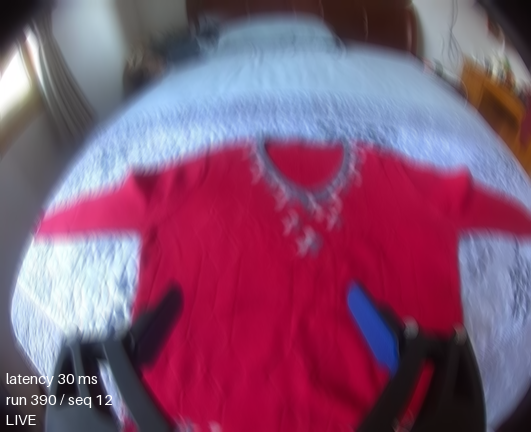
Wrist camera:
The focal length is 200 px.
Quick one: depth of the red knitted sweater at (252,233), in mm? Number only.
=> 246
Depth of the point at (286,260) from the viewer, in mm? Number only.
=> 221
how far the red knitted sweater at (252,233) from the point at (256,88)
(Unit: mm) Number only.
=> 522
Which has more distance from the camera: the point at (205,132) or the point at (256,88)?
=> point at (256,88)
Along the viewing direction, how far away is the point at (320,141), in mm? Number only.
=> 366
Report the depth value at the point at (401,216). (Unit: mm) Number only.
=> 238
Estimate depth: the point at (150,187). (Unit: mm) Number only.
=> 308
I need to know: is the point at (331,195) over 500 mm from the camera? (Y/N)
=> N
